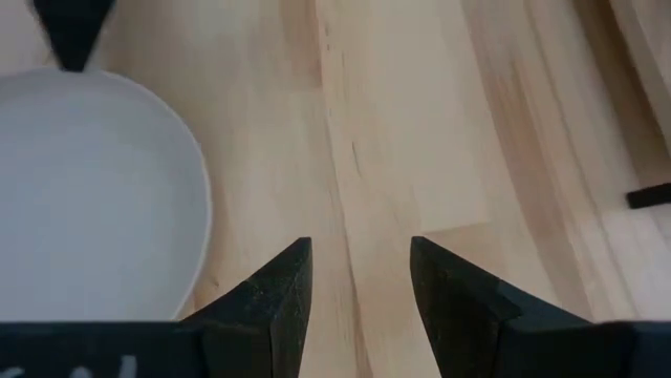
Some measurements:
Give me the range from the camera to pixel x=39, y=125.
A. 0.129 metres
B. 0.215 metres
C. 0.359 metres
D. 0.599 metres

B

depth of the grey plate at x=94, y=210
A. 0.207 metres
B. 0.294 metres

A

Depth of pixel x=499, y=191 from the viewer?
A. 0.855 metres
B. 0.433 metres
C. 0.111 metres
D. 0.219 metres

D

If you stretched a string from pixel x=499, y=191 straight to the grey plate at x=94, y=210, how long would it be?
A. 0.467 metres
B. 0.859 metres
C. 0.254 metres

C

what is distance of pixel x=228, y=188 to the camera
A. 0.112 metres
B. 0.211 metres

B

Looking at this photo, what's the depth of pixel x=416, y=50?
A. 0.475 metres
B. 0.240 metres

B

